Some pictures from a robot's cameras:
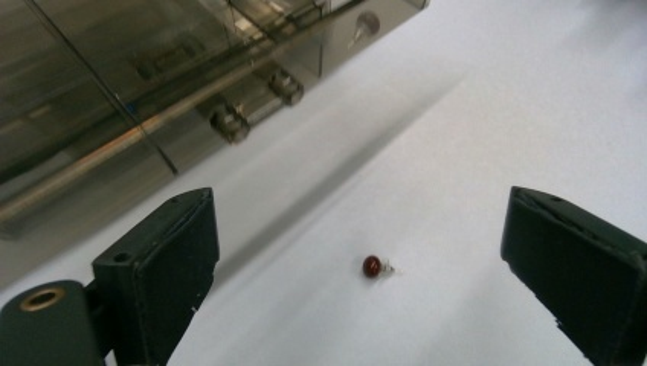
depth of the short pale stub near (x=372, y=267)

Maybe 17cm.

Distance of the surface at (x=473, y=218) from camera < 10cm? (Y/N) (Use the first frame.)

N

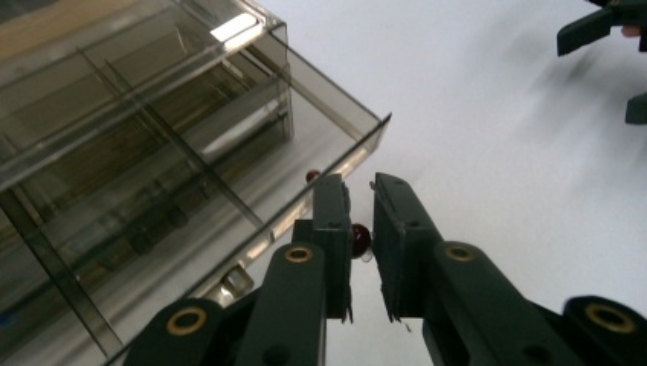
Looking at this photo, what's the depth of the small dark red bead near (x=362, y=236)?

I'd estimate 9cm.

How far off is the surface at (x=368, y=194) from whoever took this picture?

It's roughly 25cm from the lens.

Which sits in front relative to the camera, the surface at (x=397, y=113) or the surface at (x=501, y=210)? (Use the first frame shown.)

The surface at (x=501, y=210) is nearer the lens.

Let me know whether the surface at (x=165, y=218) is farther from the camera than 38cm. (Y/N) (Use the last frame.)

N

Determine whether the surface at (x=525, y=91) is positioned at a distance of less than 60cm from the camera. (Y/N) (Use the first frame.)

Y

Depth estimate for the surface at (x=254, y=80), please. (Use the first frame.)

Approximately 11cm.

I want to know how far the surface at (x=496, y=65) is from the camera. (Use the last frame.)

Somewhere near 32cm.

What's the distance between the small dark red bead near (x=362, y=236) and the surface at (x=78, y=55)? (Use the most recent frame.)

Looks like 25cm.

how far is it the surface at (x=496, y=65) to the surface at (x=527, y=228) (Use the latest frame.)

Best guess: 17cm.

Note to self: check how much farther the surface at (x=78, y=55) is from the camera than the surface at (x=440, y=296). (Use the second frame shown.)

The surface at (x=78, y=55) is farther by 16cm.

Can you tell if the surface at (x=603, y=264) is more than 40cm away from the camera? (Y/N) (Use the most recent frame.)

N

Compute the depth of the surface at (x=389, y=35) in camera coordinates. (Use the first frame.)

Close to 26cm.

